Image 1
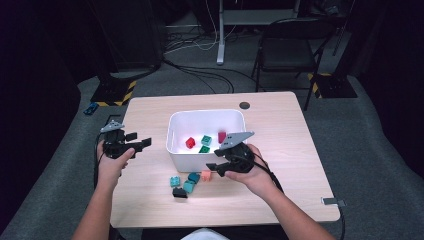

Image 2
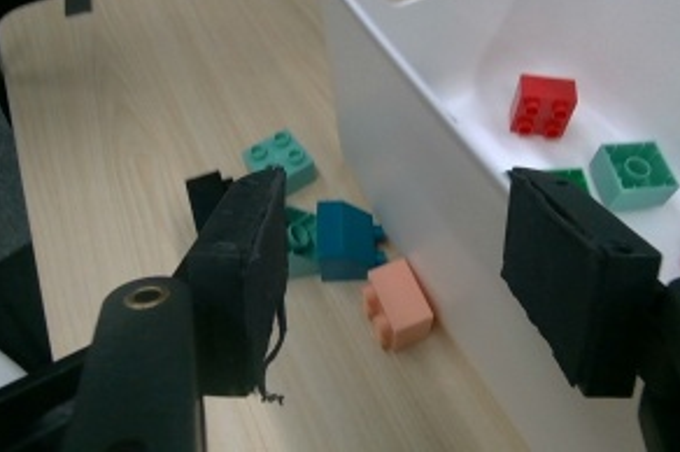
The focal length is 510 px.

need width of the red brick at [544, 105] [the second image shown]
34 millimetres.

